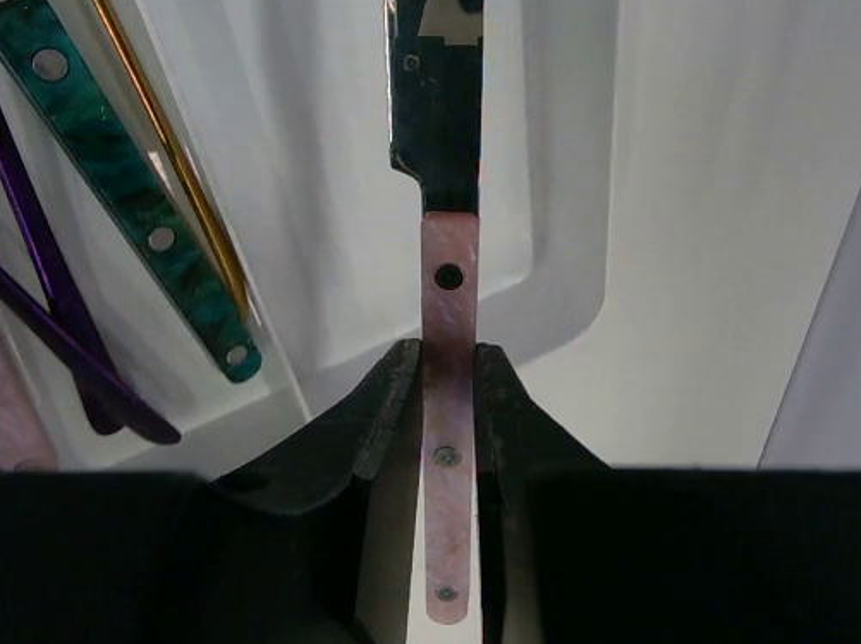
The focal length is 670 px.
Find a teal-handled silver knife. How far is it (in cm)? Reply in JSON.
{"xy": [21, 28], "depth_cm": 12.3}
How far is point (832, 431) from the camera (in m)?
0.46
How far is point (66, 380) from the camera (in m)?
0.18
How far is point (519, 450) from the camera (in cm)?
8.5
